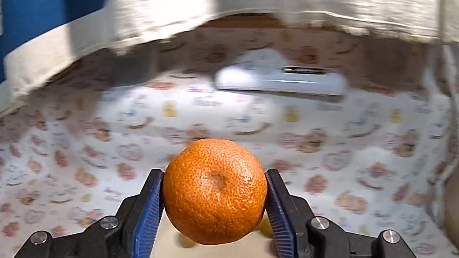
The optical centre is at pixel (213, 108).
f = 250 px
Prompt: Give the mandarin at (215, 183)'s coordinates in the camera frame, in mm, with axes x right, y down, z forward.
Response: [0, 30, 99]

